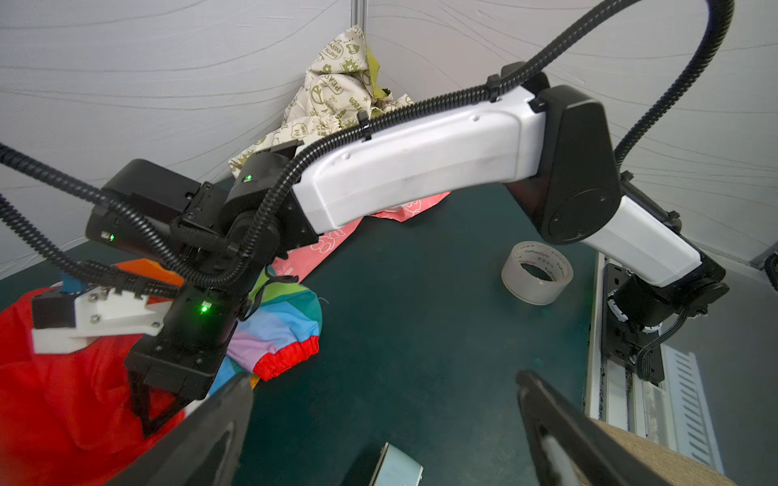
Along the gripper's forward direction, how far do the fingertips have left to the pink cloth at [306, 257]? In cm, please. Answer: 31.4 centimetres.
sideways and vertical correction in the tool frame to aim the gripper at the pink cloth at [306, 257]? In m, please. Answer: Left 0.123 metres, down 0.131 metres.
